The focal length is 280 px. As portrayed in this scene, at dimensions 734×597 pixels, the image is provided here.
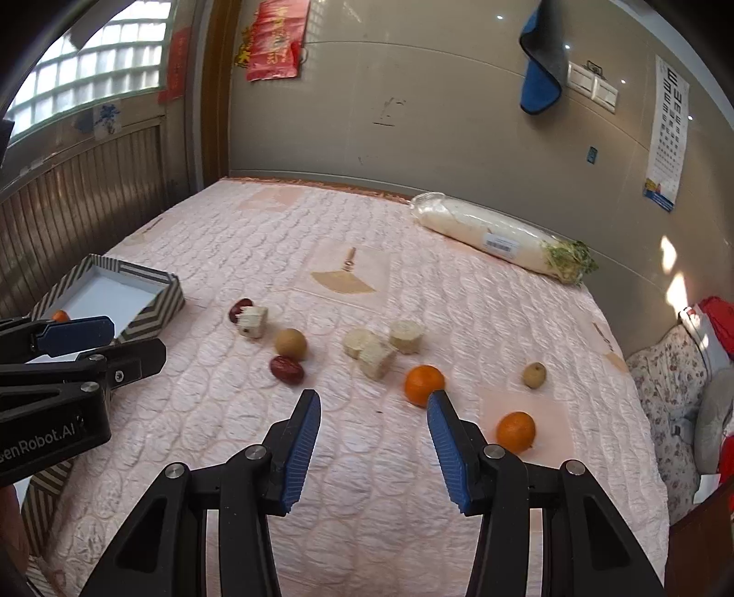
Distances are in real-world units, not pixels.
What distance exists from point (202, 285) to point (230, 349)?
0.358 feet

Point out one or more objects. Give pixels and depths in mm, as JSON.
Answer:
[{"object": "pink quilted bedcover", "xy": [368, 256], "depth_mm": 364}, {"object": "round brown longan", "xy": [290, 342], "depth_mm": 216}, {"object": "red jujube", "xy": [286, 369], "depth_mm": 205}, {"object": "smaller longan", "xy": [535, 375], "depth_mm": 228}]

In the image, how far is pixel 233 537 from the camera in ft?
0.140

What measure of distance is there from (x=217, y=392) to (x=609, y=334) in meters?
0.508

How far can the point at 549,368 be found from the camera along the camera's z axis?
0.257 meters

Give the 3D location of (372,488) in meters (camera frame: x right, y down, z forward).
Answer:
(0.003, 0.104, 0.161)

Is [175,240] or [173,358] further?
[175,240]

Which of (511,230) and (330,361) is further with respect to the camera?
(511,230)

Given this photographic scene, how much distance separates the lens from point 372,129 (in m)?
0.585

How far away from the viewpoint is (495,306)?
322mm

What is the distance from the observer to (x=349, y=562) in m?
0.123

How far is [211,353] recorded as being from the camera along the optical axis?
0.714 feet

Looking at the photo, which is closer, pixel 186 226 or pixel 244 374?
pixel 244 374

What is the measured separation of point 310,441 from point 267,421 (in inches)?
4.29

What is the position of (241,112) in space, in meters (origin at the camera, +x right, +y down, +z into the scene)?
(-0.363, -0.611, 0.577)

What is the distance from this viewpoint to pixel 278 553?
0.120 metres

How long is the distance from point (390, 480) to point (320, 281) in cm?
22.0

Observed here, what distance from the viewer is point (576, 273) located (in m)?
0.371
